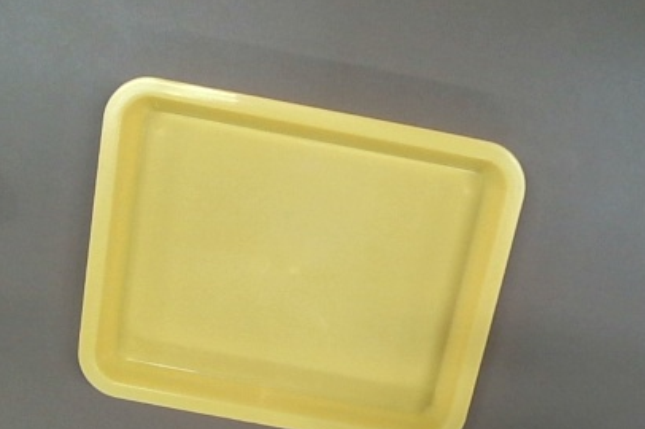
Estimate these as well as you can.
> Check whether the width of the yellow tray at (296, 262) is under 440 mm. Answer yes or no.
Yes.
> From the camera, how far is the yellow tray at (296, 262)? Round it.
About 52 cm.
